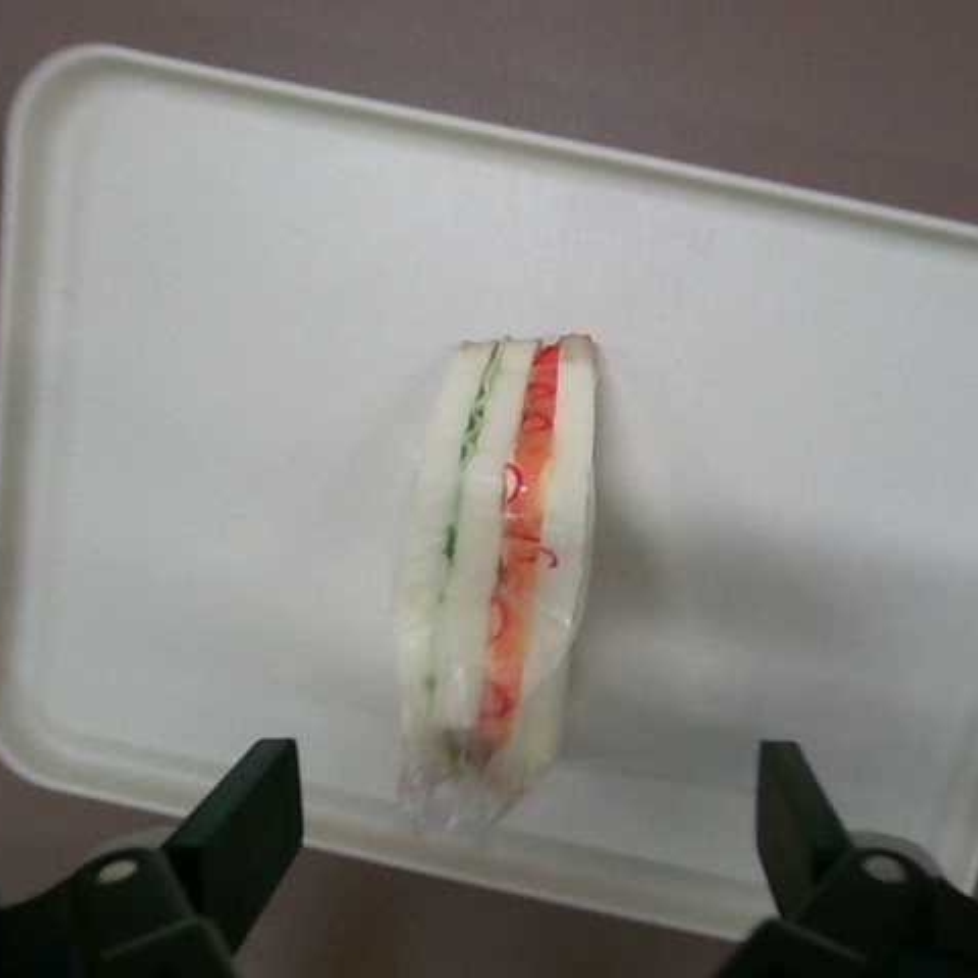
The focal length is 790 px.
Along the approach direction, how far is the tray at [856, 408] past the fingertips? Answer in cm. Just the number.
11.6

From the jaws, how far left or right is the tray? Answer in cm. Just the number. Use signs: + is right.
10.2

